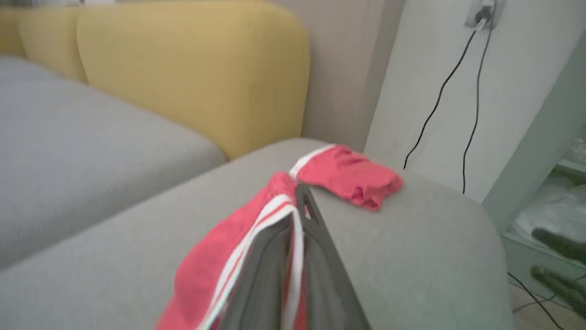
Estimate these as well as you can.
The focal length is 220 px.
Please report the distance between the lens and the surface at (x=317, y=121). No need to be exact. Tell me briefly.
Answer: Maybe 33 inches.
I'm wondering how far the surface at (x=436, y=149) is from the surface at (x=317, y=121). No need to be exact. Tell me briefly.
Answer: About 20 inches, straight-line.
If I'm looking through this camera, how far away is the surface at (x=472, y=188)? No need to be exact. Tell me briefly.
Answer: I'd say 35 inches.
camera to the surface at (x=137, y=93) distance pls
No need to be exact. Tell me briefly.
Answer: 33 inches or so.
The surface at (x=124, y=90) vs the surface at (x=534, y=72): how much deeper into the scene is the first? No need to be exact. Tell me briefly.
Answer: Approximately 9 inches.
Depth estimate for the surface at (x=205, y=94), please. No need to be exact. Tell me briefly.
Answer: Approximately 25 inches.
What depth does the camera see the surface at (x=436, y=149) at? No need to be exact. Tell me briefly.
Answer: Its depth is about 36 inches.
